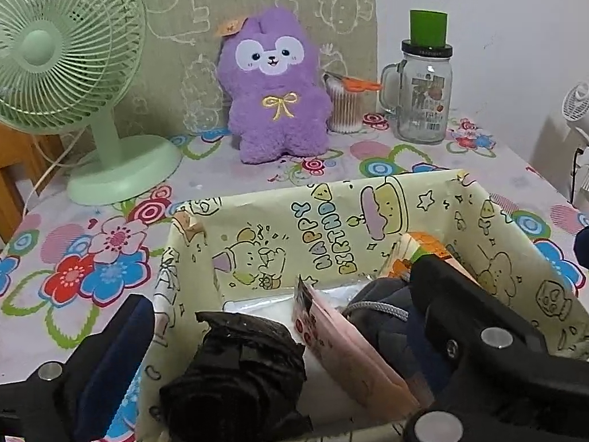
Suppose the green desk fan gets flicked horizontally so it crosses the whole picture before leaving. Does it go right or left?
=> right
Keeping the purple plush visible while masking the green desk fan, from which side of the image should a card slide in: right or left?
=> left
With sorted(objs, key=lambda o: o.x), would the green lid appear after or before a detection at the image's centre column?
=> after
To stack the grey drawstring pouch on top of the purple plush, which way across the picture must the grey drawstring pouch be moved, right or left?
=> left
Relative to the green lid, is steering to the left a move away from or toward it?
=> away from
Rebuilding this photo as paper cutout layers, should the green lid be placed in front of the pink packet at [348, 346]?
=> no
